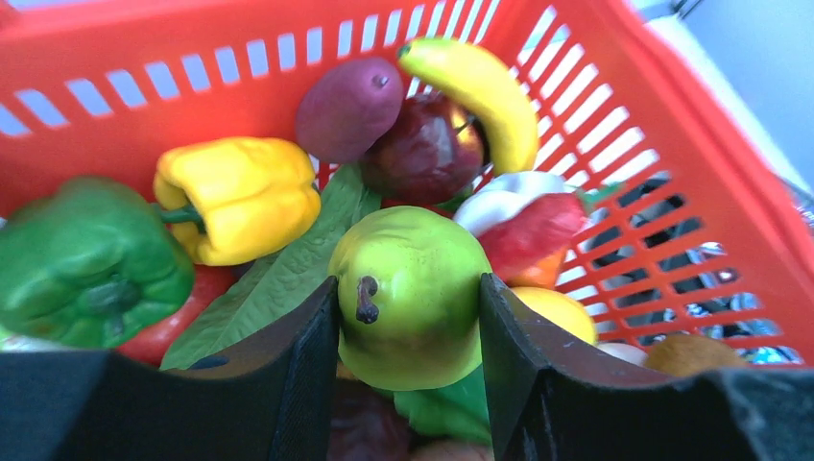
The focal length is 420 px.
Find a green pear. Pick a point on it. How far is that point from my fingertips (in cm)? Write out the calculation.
Where the fingertips would meet: pixel (413, 284), depth ≈ 14.9 cm
Green pear: pixel (408, 264), depth ≈ 12.8 cm
Ahead = object depth - fingertip depth = 12.8 - 14.9 = -2.1 cm
Right of the fingertips ≈ -0.2 cm
Down from the fingertips ≈ -0.9 cm
Straight-line distance = √(ahead² + right² + down²) = √((-2.1)² + (-0.2)² + (-0.9)²) = 2.3 cm
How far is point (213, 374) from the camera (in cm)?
6.4
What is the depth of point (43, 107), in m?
0.182
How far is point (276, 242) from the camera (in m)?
0.236
